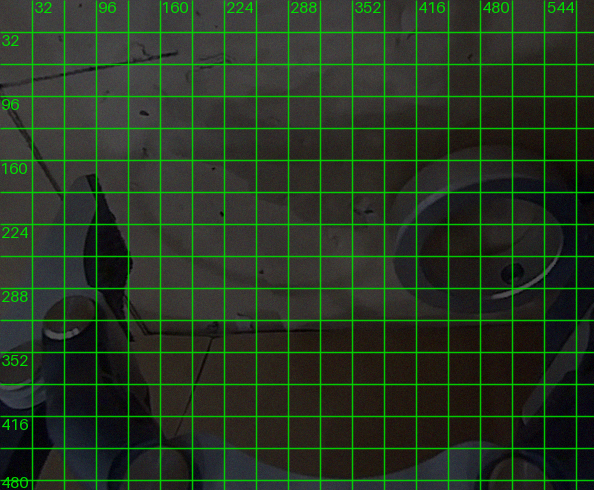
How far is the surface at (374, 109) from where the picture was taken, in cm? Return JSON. {"answer_cm": 13.3}
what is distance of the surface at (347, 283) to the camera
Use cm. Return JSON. {"answer_cm": 18.2}
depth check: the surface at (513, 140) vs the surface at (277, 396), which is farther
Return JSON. {"answer": "surface at (277, 396)"}
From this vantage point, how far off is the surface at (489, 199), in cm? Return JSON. {"answer_cm": 13.2}
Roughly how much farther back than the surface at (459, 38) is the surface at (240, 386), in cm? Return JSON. {"answer_cm": 8.6}
